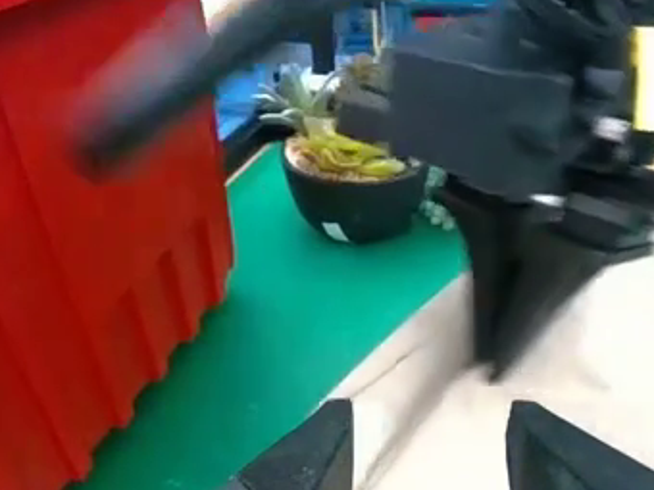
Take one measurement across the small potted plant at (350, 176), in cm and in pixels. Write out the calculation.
Actual size ≈ 13.0 cm
Edges: (277, 83), (397, 236)
Apparent size = sqrt((397 - 277)^2 + (236 - 83)^2) = 194 px
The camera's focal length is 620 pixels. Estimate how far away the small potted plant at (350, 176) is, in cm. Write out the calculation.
Distance from the camera = focal length * actual size / apparent size = 620 * 13.0 / 194 = 41.5 cm
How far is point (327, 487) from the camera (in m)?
0.080
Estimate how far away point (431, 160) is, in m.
0.224
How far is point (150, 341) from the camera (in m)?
0.303
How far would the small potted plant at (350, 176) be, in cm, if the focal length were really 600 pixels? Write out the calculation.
Distance from the camera = focal length * actual size / apparent size = 600 * 13.0 / 194 = 40.2 cm
